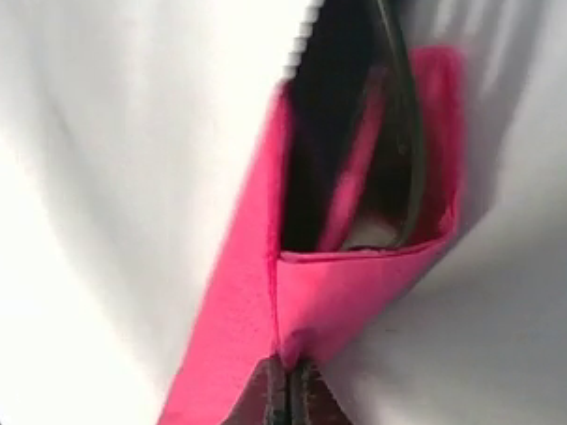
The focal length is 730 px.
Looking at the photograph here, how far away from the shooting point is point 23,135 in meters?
0.239

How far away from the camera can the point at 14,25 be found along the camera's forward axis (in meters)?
0.216

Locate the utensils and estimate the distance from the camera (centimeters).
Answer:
(373, 60), 11.9 centimeters

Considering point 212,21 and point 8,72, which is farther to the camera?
point 8,72

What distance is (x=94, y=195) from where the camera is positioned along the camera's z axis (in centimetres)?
21.6

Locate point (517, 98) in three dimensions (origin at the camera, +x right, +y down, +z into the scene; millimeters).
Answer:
(33, -16, 106)

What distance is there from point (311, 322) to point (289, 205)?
0.023 meters

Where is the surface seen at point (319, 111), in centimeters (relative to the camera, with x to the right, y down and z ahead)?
(0.6, -1.8, 13.2)

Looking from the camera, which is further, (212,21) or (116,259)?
(116,259)

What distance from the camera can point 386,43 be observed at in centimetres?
11.2

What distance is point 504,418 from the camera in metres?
0.127

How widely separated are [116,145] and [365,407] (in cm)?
9.5

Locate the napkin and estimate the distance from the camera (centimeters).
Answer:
(326, 287), 13.6 centimeters

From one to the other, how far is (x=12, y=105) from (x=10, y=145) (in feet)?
0.059

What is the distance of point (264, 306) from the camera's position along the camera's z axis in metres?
0.156

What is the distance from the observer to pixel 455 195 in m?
0.116

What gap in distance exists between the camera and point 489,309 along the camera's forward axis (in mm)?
122

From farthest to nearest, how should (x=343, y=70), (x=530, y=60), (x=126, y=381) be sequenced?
(x=126, y=381), (x=343, y=70), (x=530, y=60)
